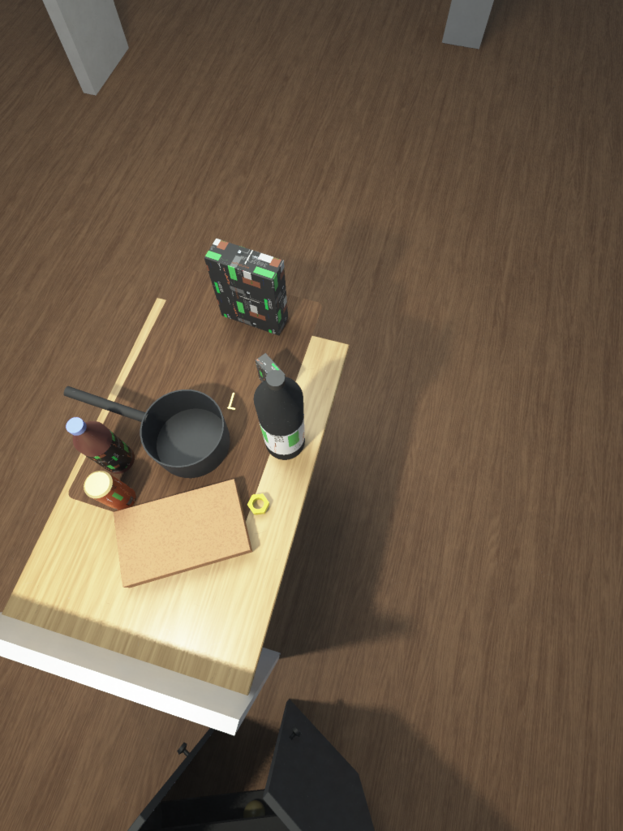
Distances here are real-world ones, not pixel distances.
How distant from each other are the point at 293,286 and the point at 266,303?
123.8cm

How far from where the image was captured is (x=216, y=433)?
1.03 m

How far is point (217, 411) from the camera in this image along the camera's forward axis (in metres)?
1.00

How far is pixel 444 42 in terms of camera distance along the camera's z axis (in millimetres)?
2908

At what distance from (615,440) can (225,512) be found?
1.74 metres

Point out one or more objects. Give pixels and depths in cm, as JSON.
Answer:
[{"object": "nut", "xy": [255, 498], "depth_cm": 96.7}, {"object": "box", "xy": [181, 533], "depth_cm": 91.6}]

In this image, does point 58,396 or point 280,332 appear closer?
point 280,332

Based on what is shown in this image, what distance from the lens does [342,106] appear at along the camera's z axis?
2690mm

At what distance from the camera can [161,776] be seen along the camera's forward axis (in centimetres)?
148.5

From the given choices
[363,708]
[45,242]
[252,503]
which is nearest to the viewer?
[252,503]

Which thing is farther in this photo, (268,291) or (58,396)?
(58,396)

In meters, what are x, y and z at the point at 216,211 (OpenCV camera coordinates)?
(-0.491, -1.052, 2.386)

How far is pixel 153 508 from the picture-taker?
934mm

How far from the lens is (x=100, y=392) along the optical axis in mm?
1997

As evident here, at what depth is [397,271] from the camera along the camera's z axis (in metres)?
2.24

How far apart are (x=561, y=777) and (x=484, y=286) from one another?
191.7 cm

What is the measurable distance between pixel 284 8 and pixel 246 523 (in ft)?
11.75

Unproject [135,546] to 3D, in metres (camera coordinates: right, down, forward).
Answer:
(-0.345, 0.257, 0.906)
